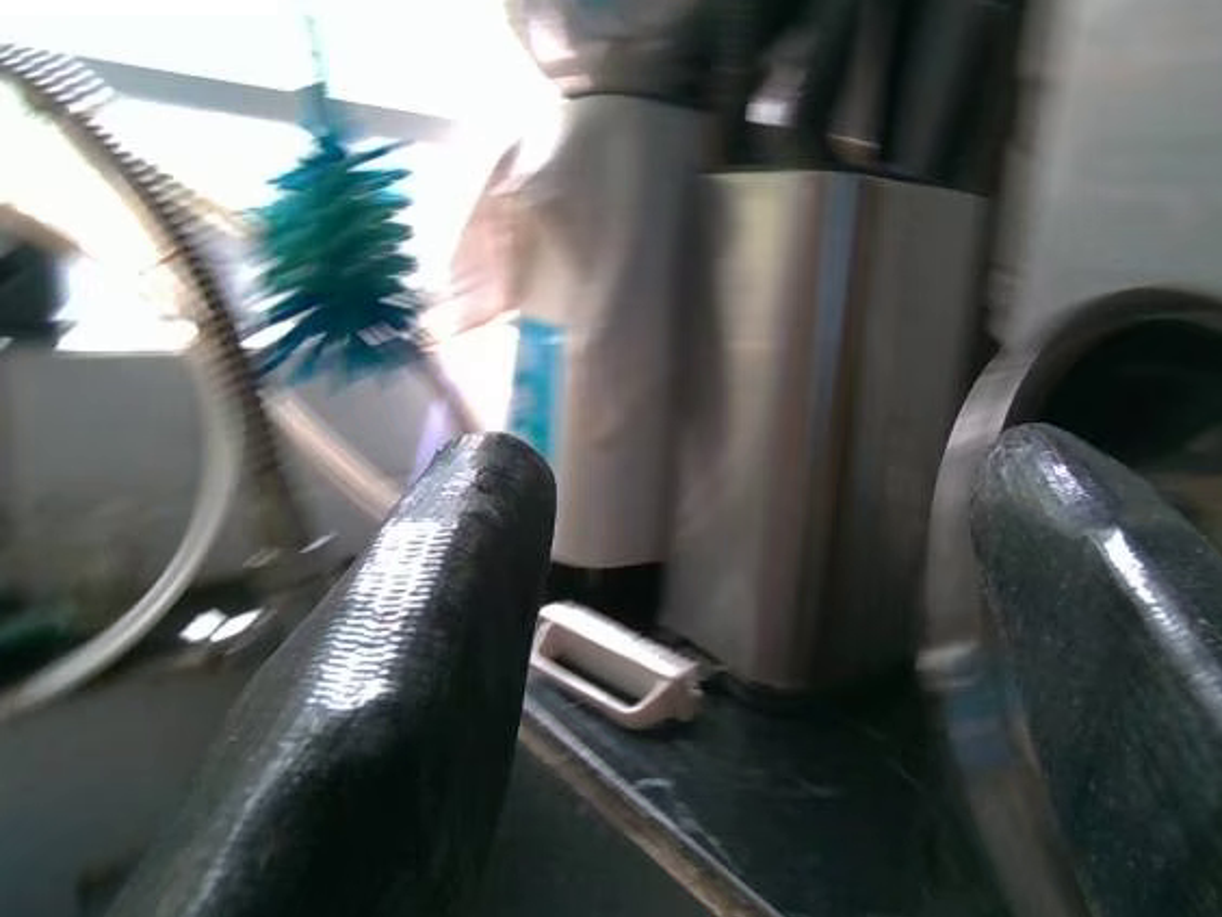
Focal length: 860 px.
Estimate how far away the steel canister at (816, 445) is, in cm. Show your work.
Physical size ≈ 21.3 cm
Edge pixels: (785, 689), (851, 175)
Apparent size = √((851 - 785)² + (689 - 175)²) = 518 px
Distance from the camera = focal length · physical size / apparent size = 860 · 21.3 / 518 = 35.4 cm
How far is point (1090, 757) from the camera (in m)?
0.07
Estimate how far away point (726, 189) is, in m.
0.37
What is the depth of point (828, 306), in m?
0.35
